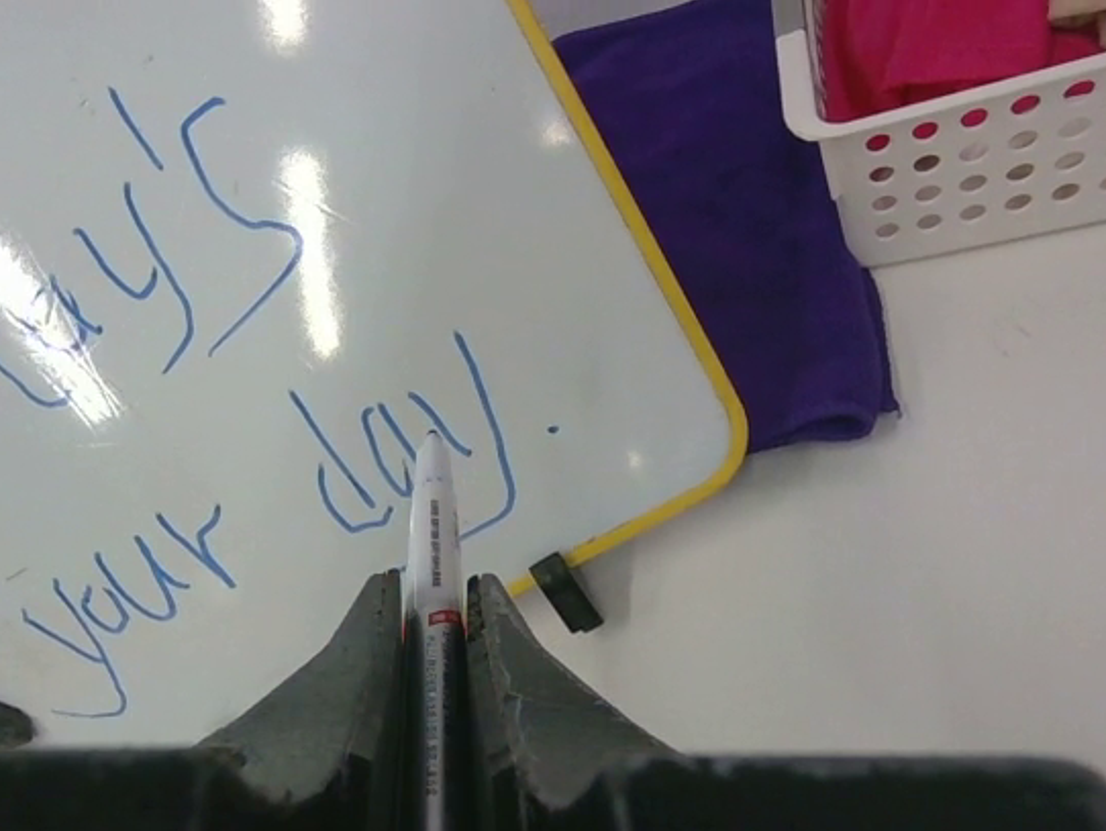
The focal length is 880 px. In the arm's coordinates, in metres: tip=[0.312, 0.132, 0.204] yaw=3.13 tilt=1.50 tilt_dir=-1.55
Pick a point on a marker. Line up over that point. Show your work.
Marker: pixel (435, 829)
Spot straight below the gripper: (436, 590)
Gap right in the picture: about 0.017 m
Gap up in the picture: about -0.048 m
Picture right, in the arm's axes = (cos(yaw), sin(yaw)) = (cos(3.13), sin(3.13)) = (-1.000, 0.012)
Picture up, in the arm's axes = (-sin(yaw), cos(yaw)) = (-0.012, -1.000)
Move = gap right * picture right + gap up * picture up = 0.017 * (-1.000, 0.012) + (-0.048) * (-0.012, -1.000) = (-0.016, 0.048) m
Goal = tip + move = (0.312, 0.132) + (-0.016, 0.048) = (0.296, 0.180) m
Distance to move = sqrt((-0.016)^2 + 0.048^2) = 0.051 m
Lined up to begin with (within 0.02 m)? 0.051 >= 0.02, so no
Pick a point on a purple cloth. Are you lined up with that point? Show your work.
Purple cloth: pixel (670, 70)
Spot straight below the gripper: (436, 590)
Gap right in the picture: about 0.051 m
Gap up in the picture: about 0.379 m
Picture right, in the arm's axes = (cos(yaw), sin(yaw)) = (cos(3.13), sin(3.13)) = (-1.000, 0.012)
Picture up, in the arm's axes = (-sin(yaw), cos(yaw)) = (-0.012, -1.000)
Move = gap right * picture right + gap up * picture up = 0.051 * (-1.000, 0.012) + 0.379 * (-0.012, -1.000) = (-0.056, -0.378) m
Goal = tip + move = (0.312, 0.132) + (-0.056, -0.378) = (0.256, -0.246) m
Distance to move = sqrt((-0.056)^2 + (-0.378)^2) = 0.382 m
Lined up (within 0.02 m)? 0.382 >= 0.02, so no
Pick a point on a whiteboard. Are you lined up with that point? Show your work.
Whiteboard: pixel (166, 248)
Spot straight below the gripper: (436, 590)
Gap right in the picture: about -0.120 m
Gap up in the picture: about 0.175 m
Picture right, in the arm's axes = (cos(yaw), sin(yaw)) = (cos(3.13), sin(3.13)) = (-1.000, 0.012)
Picture up, in the arm's axes = (-sin(yaw), cos(yaw)) = (-0.012, -1.000)
Move = gap right * picture right + gap up * picture up = -0.120 * (-1.000, 0.012) + 0.175 * (-0.012, -1.000) = (0.118, -0.176) m
Goal = tip + move = (0.312, 0.132) + (0.118, -0.176) = (0.430, -0.044) m
Distance to move = sqrt(0.118^2 + (-0.176)^2) = 0.212 m
Lined up (within 0.02 m)? 0.212 >= 0.02, so no
